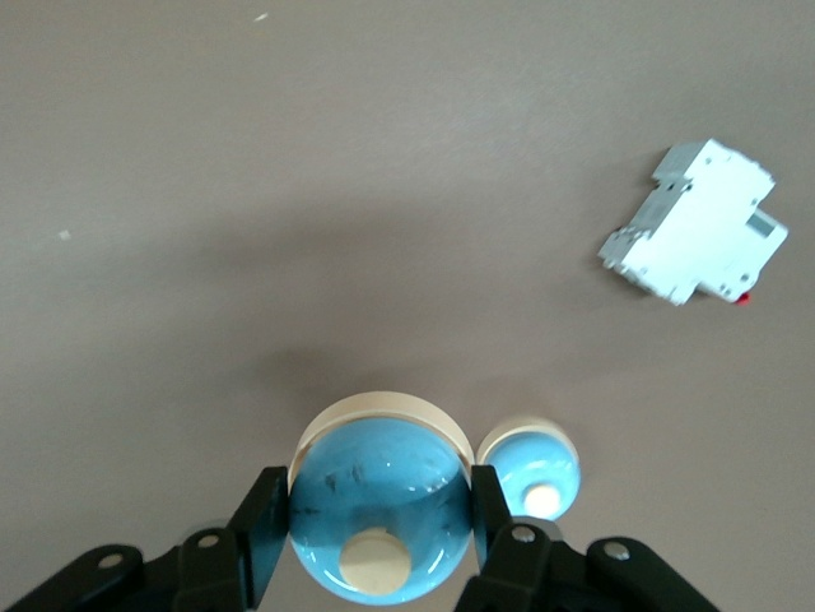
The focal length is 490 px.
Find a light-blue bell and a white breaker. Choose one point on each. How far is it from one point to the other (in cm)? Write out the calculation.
Light-blue bell: pixel (378, 520), depth: about 13.0 cm
White breaker: pixel (694, 225), depth: about 25.0 cm
Difference in the image plane: about 18.2 cm
Depth difference = 25.0 - 13.0 = 12.0 cm
Straight-line distance = sqrt(difference in the image plane^2 + depth difference^2) = sqrt(18.2^2 + 12.0^2) = 21.8 cm
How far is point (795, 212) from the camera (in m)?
0.280
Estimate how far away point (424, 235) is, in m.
0.285
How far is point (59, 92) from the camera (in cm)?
26.7
